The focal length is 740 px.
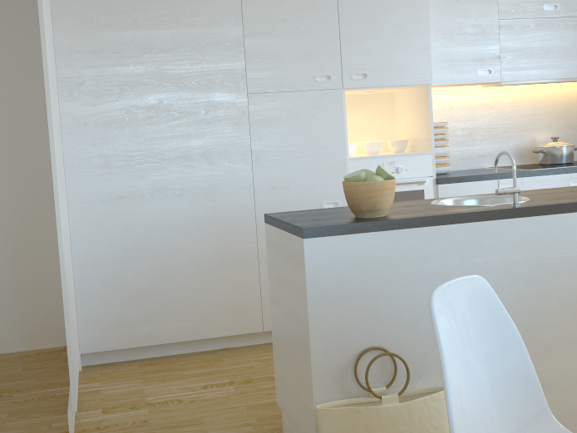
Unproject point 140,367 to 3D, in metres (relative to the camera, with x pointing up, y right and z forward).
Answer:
(-0.88, -0.86, 4.27)

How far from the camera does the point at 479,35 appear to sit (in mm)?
4955

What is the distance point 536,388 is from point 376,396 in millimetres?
777

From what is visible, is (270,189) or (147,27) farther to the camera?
(270,189)

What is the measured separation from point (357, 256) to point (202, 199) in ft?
6.00

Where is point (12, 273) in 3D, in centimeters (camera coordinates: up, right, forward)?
(-37, -179, 468)

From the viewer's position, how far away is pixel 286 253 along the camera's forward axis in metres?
2.91

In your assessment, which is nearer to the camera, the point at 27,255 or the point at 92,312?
the point at 92,312

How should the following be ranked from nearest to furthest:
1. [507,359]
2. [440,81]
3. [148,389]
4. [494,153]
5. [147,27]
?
1. [507,359]
2. [148,389]
3. [147,27]
4. [440,81]
5. [494,153]

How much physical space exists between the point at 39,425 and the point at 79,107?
1745mm

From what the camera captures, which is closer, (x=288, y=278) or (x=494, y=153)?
(x=288, y=278)

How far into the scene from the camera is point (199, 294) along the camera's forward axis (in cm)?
440

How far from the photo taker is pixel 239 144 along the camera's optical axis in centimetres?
439

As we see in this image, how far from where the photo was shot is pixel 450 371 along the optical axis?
1736 mm

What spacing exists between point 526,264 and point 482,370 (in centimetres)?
114

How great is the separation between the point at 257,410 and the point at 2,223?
221 centimetres

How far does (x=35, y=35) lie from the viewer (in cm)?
459

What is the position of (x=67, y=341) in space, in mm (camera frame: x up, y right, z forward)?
(-566, -994, 3287)

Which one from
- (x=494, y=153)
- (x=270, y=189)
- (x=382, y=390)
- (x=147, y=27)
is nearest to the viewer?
(x=382, y=390)

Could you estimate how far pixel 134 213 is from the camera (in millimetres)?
4258

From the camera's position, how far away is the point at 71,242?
4.18 meters

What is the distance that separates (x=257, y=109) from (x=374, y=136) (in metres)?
1.15

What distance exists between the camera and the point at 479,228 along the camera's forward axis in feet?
9.31
